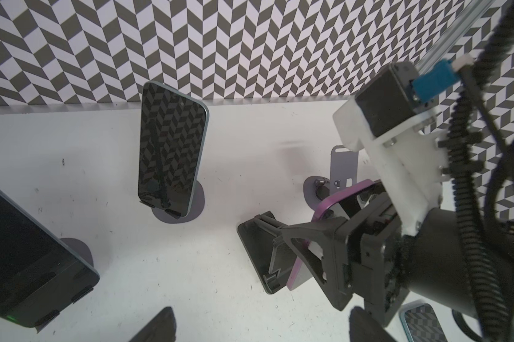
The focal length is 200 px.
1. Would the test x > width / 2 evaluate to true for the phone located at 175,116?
no
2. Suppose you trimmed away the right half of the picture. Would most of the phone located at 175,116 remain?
yes
